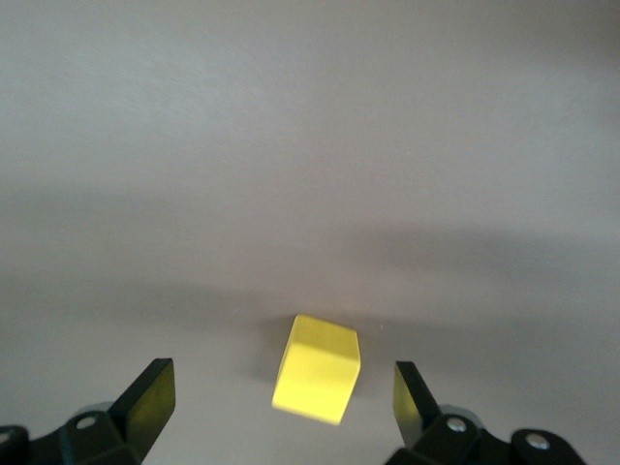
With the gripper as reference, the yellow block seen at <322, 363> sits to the right.
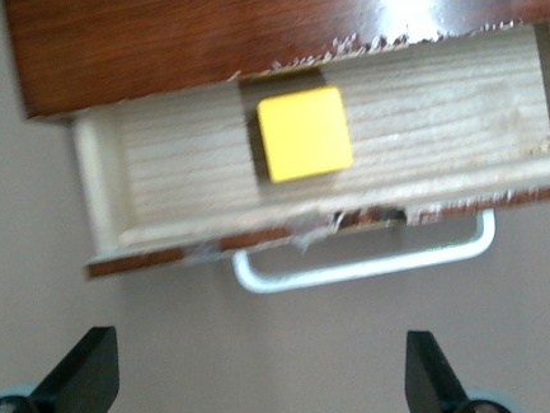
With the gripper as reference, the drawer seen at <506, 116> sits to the right.
